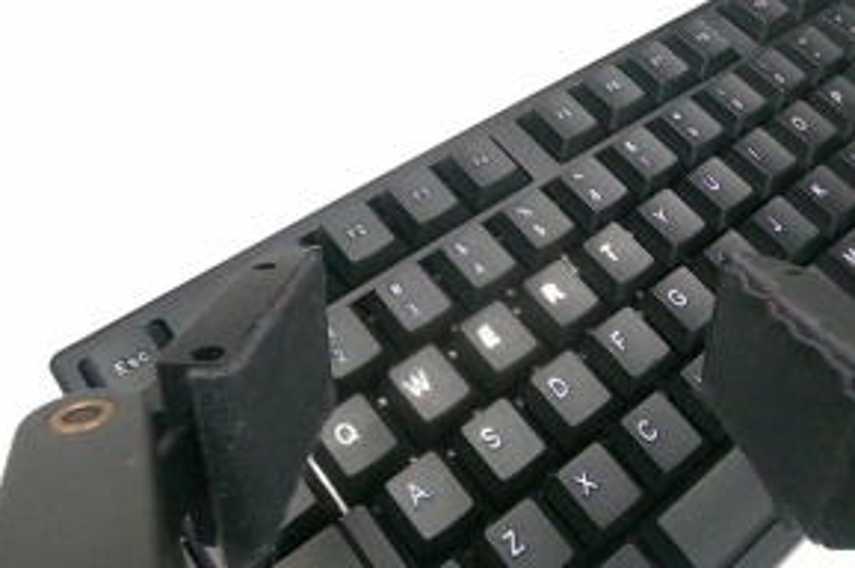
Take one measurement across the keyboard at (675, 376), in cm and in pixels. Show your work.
True size ≈ 13.1 cm
Opposite edges: (523, 100), (776, 559)
Size in pixels = √((776 − 523)² + (559 − 100)²) = 524 px
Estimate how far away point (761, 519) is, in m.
0.132
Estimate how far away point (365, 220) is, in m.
0.152
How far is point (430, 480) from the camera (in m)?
0.127
